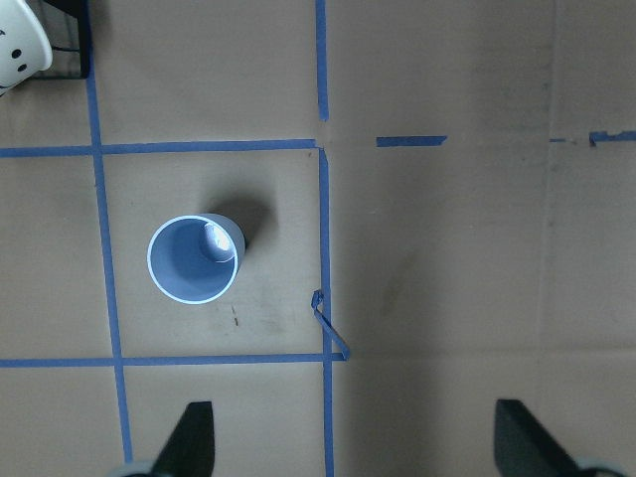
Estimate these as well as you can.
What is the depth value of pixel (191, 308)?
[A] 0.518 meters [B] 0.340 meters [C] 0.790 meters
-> A
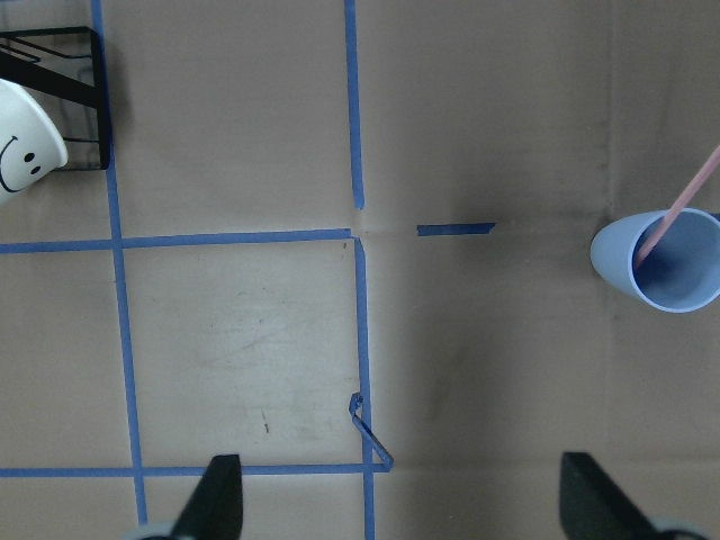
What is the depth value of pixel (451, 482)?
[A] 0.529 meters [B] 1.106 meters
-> A
